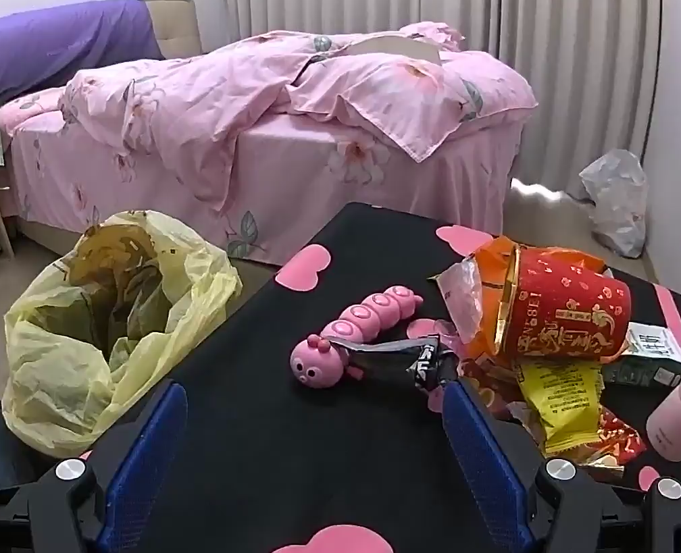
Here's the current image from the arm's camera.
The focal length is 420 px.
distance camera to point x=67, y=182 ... 107.7 cm
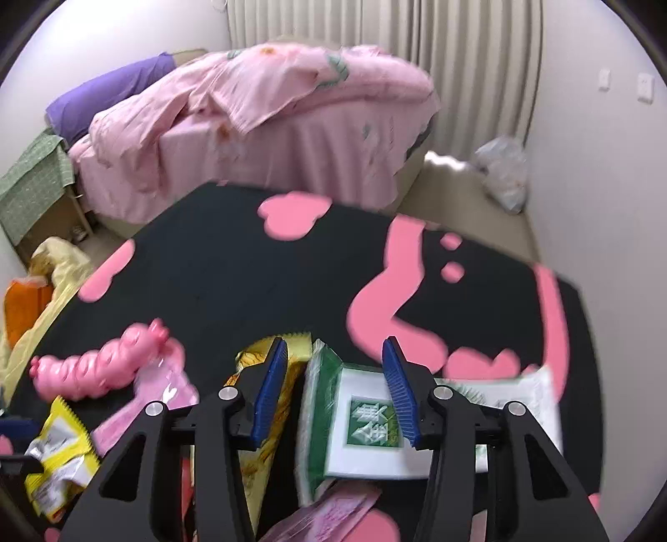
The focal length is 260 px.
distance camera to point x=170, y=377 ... 13.8 cm
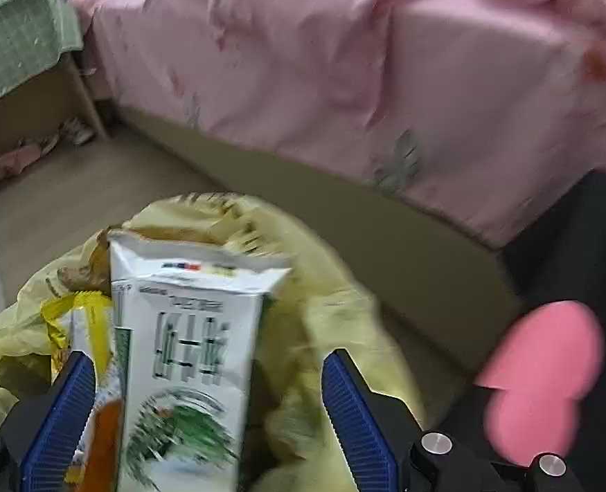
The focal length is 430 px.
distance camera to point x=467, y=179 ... 47.1 cm
